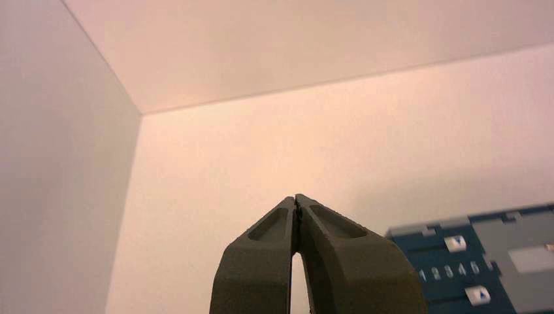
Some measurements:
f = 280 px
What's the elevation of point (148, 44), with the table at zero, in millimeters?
155 mm

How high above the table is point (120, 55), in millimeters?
145 mm

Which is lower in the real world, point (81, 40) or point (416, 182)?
Point (416, 182)

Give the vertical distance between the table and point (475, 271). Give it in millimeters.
89 mm

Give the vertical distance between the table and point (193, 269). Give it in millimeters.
0 mm

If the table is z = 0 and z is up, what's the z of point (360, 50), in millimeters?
65 mm

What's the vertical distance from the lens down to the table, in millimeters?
453 mm

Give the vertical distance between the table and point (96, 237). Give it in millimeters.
51 mm

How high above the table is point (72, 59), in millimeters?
193 mm

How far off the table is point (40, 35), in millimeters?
247 mm

